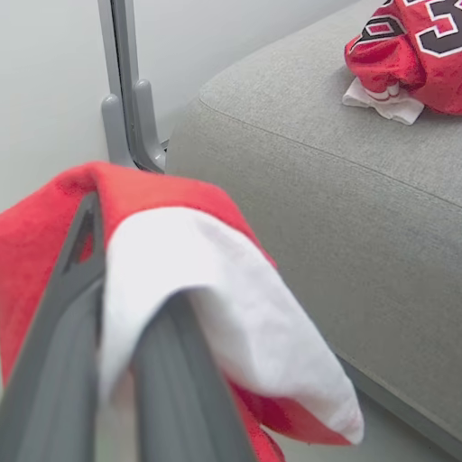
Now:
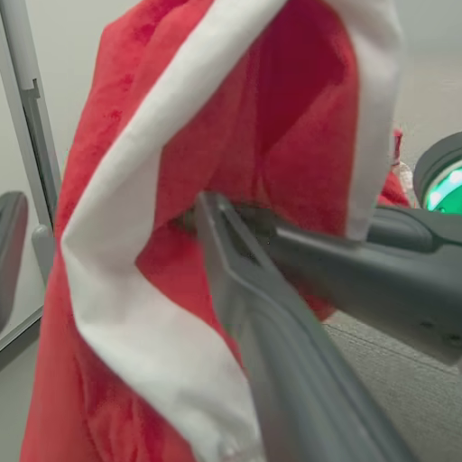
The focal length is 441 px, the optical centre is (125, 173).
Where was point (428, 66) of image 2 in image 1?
out of view
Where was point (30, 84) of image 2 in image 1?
out of view
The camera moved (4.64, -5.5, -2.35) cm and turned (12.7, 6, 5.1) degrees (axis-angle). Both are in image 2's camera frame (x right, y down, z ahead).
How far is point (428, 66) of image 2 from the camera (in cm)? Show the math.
In image 1: out of view, so can't triangulate
Depth by eye ≈ 94.9 cm
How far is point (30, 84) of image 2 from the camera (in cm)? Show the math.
In image 1: out of view, so can't triangulate
Depth by eye ≈ 75.2 cm
